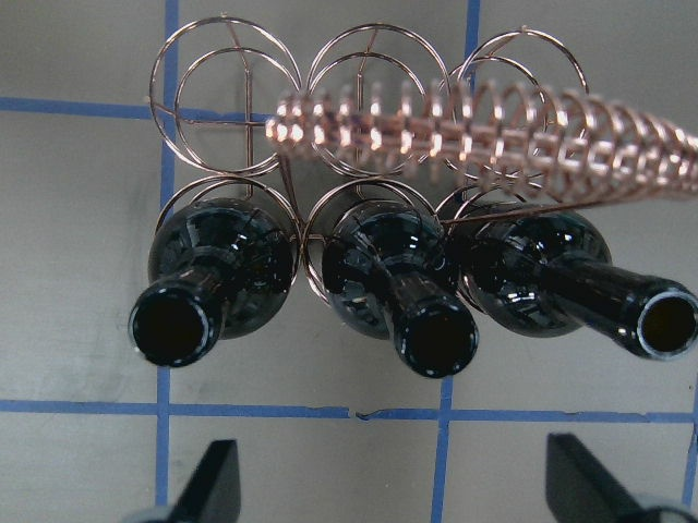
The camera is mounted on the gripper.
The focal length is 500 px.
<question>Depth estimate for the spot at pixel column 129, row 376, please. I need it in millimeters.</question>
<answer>410 mm</answer>
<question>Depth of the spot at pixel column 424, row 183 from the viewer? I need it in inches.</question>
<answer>16.1 in</answer>
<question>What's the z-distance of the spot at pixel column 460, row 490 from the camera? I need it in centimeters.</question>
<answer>44.5 cm</answer>
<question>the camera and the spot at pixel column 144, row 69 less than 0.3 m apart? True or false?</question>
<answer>false</answer>
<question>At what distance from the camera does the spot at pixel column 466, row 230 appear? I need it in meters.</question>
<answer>0.300 m</answer>
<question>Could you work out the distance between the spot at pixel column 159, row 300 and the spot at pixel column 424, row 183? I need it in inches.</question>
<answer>11.4 in</answer>
